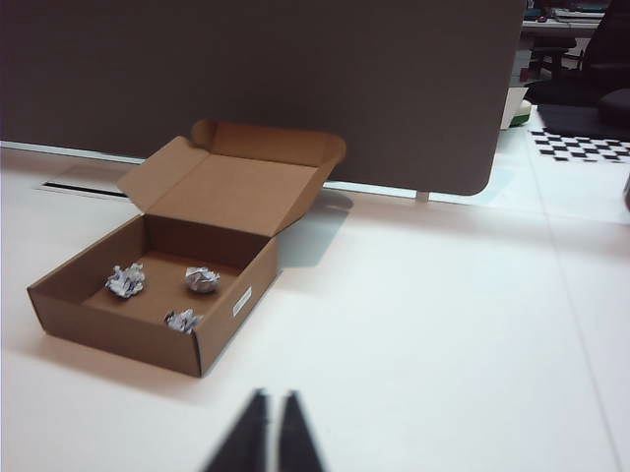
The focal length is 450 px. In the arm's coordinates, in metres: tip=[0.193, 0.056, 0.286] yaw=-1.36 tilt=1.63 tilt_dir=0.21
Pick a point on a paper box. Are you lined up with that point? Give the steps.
Paper box: at (109, 329)
Where the gripper would land if it went straight down: below the picture
Gap right in the picture: about -0.207 m
Gap up in the picture: about 0.285 m
Picture right, in the arm's axes = (cos(yaw), sin(yaw)) = (cos(-1.36), sin(-1.36)) = (0.209, -0.978)
Picture up, in the arm's axes = (-sin(yaw), cos(yaw)) = (0.978, 0.209)
Move = gap right * picture right + gap up * picture up = -0.207 * (0.209, -0.978) + 0.285 * (0.978, 0.209) = (0.235, 0.262) m
New position = tip + move = (0.193, 0.056) + (0.235, 0.262) = (0.428, 0.318) m
Length of the move = sqrt(0.235^2 + 0.262^2) = 0.352 m
Lined up (within 0.02 m)? 0.352 >= 0.02, so no
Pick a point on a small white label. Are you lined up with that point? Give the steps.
Small white label: at (241, 302)
Where the gripper would land if it went straight down: below the picture
Gap right in the picture: about -0.083 m
Gap up in the picture: about 0.338 m
Picture right, in the arm's axes = (cos(yaw), sin(yaw)) = (cos(-1.36), sin(-1.36)) = (0.209, -0.978)
Picture up, in the arm's axes = (-sin(yaw), cos(yaw)) = (0.978, 0.209)
Move = gap right * picture right + gap up * picture up = -0.083 * (0.209, -0.978) + 0.338 * (0.978, 0.209) = (0.313, 0.152) m
New position = tip + move = (0.193, 0.056) + (0.313, 0.152) = (0.506, 0.208) m
Length of the move = sqrt(0.313^2 + 0.152^2) = 0.348 m
Lined up (within 0.02 m)? 0.348 >= 0.02, so no
